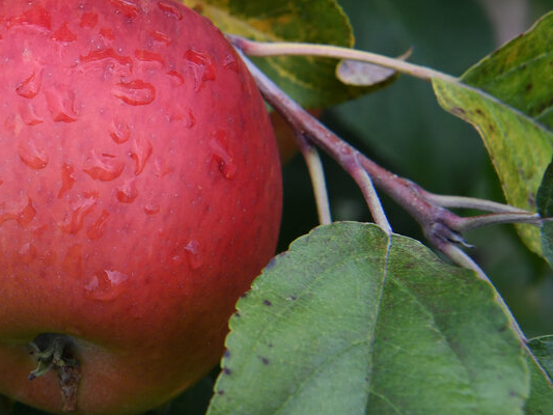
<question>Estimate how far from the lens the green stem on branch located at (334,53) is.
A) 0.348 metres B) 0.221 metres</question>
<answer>B)</answer>
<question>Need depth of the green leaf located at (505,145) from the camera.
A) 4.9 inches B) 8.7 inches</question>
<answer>B)</answer>
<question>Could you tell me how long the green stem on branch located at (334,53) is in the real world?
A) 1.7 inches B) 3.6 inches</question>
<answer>A)</answer>
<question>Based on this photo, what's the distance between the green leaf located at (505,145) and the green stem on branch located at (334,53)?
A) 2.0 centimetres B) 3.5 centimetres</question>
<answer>B)</answer>
